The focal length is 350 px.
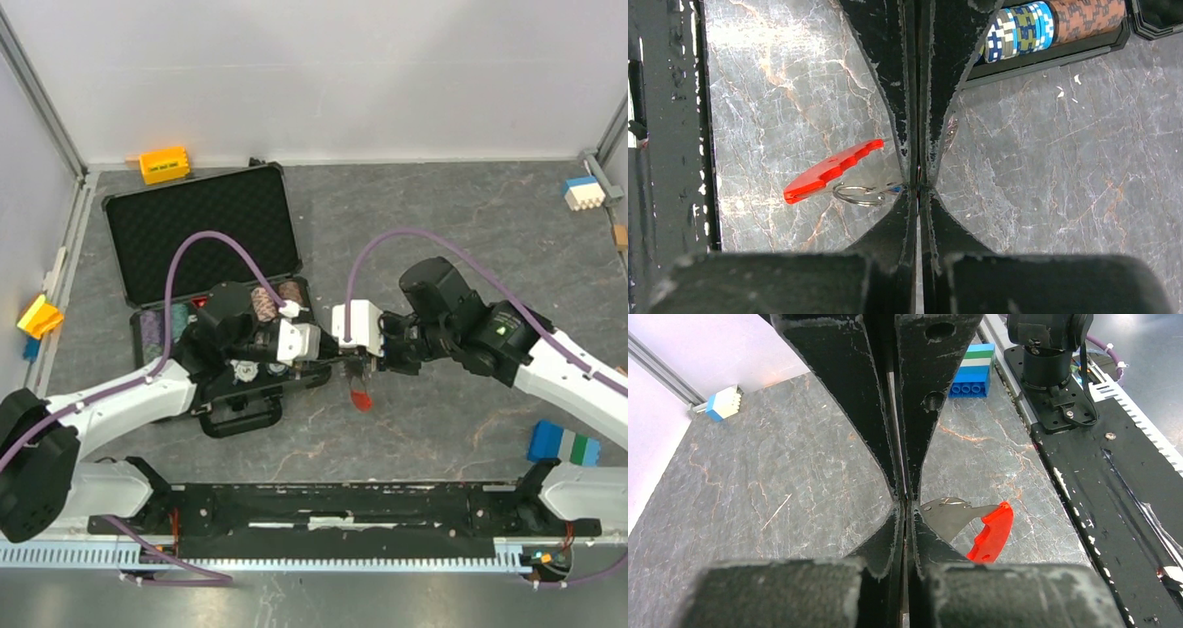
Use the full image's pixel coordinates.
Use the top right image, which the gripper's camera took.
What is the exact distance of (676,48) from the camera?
0.949 feet

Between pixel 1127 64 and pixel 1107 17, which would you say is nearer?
pixel 1107 17

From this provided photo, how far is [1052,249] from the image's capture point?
14.37 inches

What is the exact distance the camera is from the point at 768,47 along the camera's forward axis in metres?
0.301

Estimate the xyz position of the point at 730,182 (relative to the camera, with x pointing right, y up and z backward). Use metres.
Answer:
(-0.149, -0.021, -0.305)

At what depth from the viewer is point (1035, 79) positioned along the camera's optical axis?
346 millimetres

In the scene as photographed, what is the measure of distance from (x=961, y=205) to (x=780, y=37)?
224mm

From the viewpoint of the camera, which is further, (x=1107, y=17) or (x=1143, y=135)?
(x=1143, y=135)

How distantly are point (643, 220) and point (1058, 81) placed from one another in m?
0.397

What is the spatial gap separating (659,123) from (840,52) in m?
0.158

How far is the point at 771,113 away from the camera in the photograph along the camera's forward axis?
1.005 ft

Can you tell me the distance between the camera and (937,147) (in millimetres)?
113

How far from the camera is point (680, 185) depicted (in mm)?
298

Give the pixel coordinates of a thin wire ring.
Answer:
[856, 194]

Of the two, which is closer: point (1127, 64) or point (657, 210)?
point (657, 210)

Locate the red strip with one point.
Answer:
(832,169)

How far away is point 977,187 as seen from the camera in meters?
0.344

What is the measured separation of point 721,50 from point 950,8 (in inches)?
10.98

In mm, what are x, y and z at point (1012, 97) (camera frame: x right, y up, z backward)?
(108, 60, -344)
